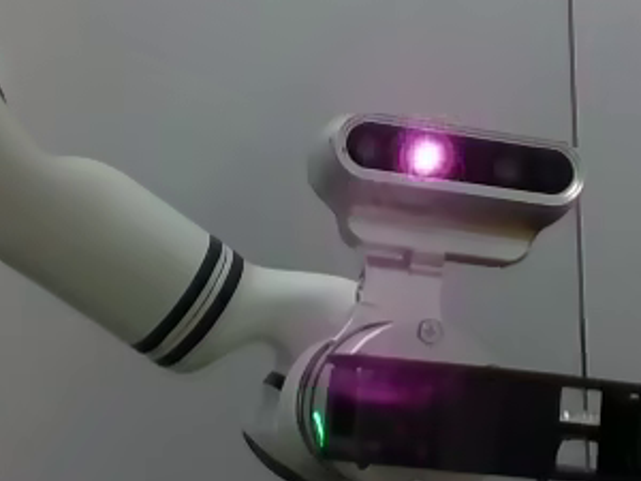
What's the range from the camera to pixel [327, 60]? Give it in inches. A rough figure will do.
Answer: 31 inches
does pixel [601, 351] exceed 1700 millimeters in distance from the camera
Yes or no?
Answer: No
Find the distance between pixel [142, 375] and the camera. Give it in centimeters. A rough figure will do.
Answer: 81 centimeters
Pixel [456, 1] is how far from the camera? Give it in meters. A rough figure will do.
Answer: 0.78 meters
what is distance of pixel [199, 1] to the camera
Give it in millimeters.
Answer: 783 millimeters
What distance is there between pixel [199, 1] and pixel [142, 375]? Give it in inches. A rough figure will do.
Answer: 9 inches
